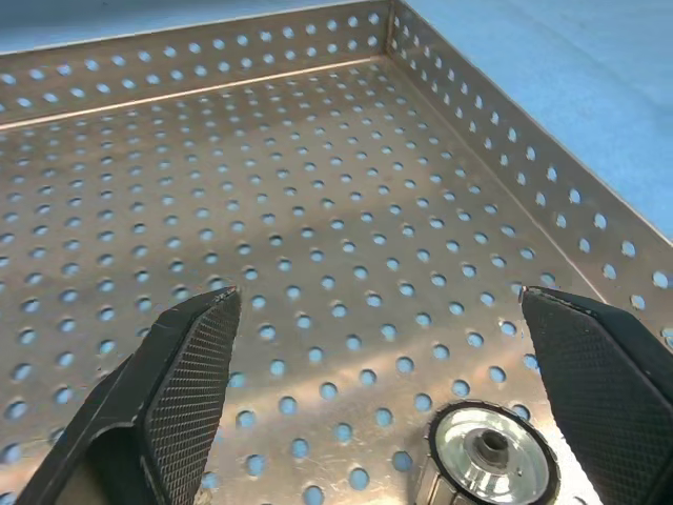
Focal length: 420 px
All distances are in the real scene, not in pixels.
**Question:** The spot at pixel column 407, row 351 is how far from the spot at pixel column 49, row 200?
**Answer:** Around 208 millimeters, point to point.

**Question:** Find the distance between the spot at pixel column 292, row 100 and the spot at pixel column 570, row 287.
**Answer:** I get 205 millimeters.

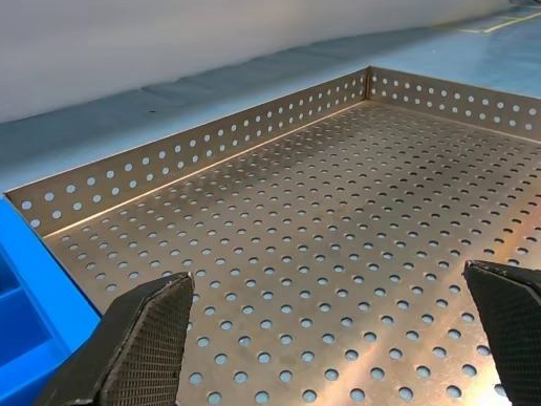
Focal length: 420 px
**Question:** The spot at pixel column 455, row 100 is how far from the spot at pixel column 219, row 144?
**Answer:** Around 245 millimeters, point to point.

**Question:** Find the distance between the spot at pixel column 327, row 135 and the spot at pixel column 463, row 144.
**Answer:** I get 128 millimeters.

